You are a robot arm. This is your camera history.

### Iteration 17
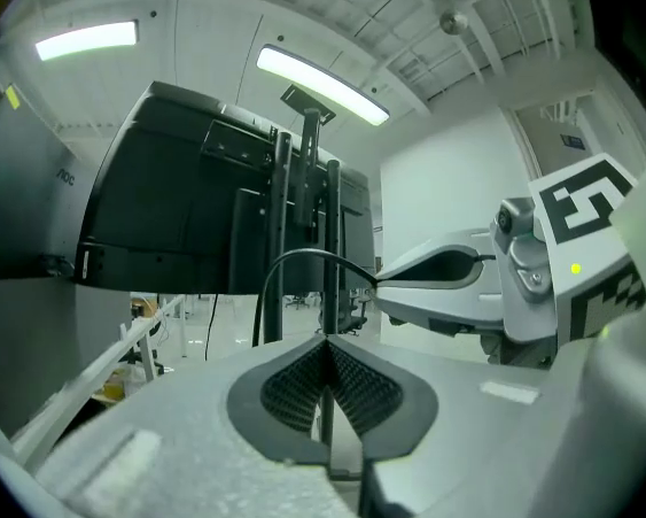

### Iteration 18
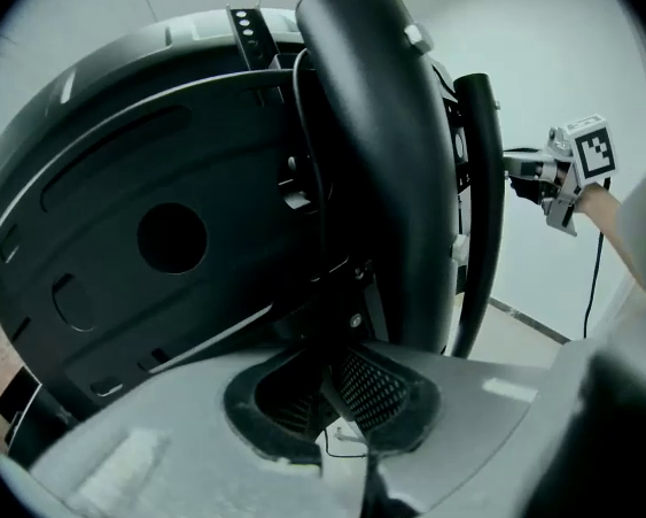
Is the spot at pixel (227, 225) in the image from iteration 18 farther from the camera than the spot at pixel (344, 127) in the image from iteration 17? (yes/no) no
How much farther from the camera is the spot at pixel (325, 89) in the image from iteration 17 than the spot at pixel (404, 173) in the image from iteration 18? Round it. 93 cm
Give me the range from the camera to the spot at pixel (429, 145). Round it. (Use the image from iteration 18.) 5 cm
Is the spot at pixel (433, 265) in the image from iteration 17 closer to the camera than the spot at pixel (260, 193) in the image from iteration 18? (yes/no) no
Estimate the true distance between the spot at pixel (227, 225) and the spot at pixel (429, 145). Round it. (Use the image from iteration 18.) 9 cm
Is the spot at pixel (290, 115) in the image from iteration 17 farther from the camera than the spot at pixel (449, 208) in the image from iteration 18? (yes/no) yes
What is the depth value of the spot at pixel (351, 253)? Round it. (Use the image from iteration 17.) 78 cm
